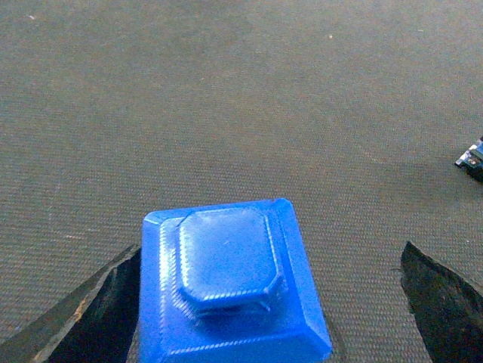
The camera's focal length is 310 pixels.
Query: How far off is the blue bin from the hand's fingertips?
A) 10.2 centimeters B) 4.1 centimeters C) 2.6 centimeters D) 6.4 centimeters
Result: B)
